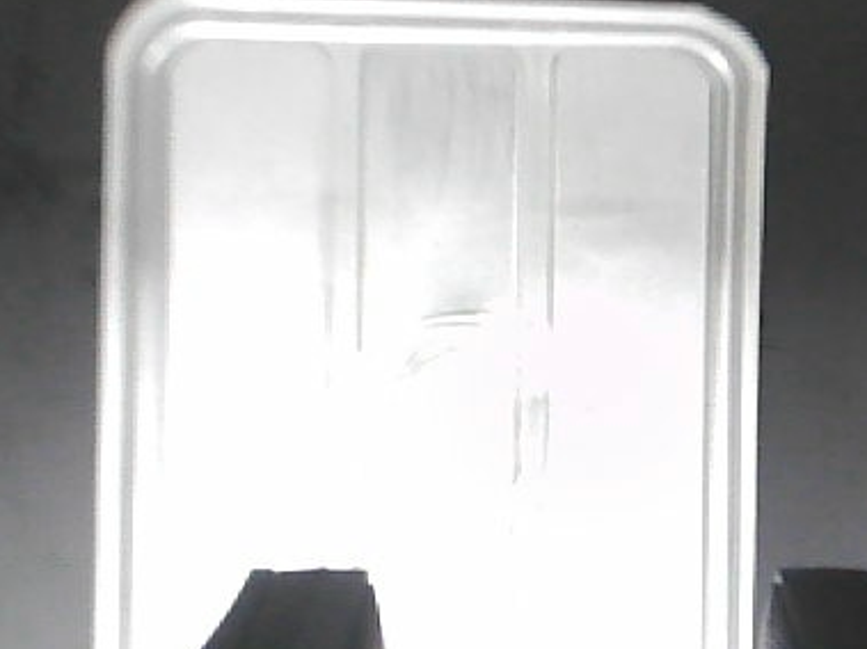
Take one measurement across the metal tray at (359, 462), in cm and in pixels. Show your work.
Physical size ≈ 15.0 cm
Edges: (98, 457), (752, 471)
Size in pixels = √((752 − 98)² + (471 − 457)²) = 654 px
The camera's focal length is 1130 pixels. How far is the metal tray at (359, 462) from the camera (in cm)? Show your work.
Depth = focal length × physical size / size in pixels = 1130 × 15.0 / 654 = 25.9 cm
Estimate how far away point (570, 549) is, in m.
0.263
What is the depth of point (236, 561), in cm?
26.1
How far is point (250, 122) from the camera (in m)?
0.260
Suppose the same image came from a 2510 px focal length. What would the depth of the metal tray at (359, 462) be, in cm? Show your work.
Depth = focal length × physical size / size in pixels = 2510 × 15.0 / 654 = 57.6 cm
